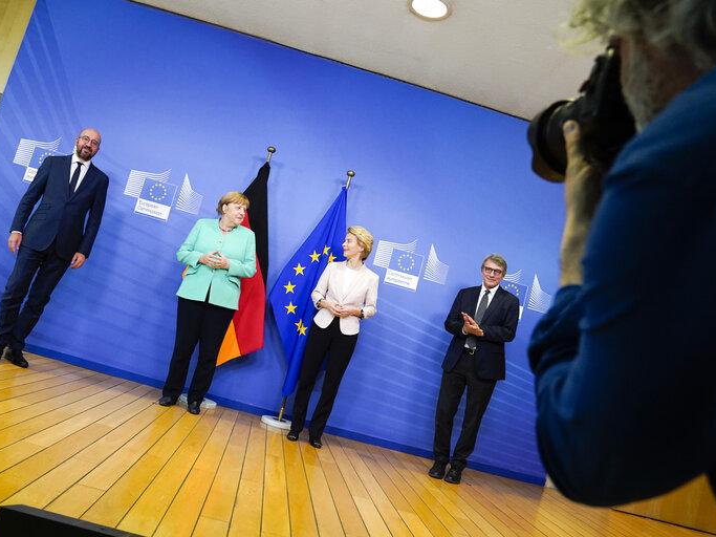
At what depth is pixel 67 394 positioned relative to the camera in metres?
3.31

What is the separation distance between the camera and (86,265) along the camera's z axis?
14.5 ft

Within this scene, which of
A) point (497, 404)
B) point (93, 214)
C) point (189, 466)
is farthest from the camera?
point (497, 404)

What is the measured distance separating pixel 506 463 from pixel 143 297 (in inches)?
126

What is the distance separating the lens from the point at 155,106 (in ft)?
15.1

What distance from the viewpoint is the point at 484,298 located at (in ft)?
13.9

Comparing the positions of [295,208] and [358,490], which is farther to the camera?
[295,208]

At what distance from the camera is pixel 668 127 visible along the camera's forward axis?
14.6 inches

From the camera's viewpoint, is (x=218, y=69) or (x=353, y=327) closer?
(x=353, y=327)

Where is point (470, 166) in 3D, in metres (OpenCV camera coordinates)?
(0.96, -0.88, 4.84)

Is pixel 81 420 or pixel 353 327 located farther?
pixel 353 327

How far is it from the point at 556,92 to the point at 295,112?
2.10 metres

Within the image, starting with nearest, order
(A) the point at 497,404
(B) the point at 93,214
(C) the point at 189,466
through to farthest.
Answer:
(C) the point at 189,466
(B) the point at 93,214
(A) the point at 497,404

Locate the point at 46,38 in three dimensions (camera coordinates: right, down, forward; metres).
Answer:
(-2.49, -1.84, 4.60)

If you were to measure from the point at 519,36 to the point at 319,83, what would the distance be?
5.56ft

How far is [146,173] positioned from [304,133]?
4.25 ft

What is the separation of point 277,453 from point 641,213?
10.3 ft

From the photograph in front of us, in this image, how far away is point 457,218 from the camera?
15.7 feet

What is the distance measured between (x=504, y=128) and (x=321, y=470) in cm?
328

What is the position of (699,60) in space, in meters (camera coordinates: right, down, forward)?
(0.26, -0.16, 0.43)

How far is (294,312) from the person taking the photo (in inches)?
169

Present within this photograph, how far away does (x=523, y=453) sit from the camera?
4.69 m

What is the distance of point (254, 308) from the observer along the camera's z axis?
4.29m
